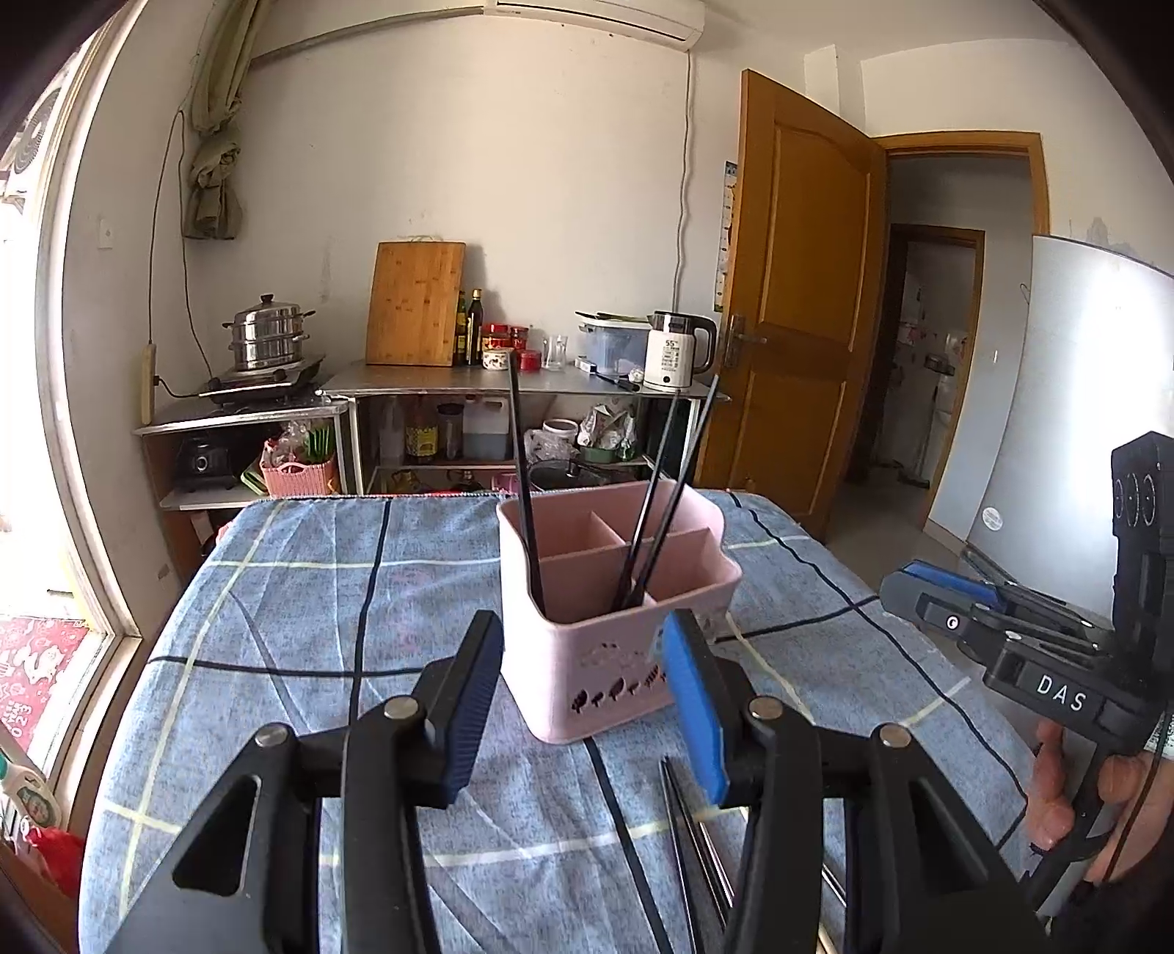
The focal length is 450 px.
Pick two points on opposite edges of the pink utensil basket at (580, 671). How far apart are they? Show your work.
Physical size ≈ 17.0 cm
Opposite edges: (605, 486), (633, 718)
Size in pixels = √((633 − 605)² + (718 − 486)²) = 234 px
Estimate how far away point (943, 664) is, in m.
0.331
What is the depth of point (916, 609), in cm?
14.5
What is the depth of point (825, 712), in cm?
29.8
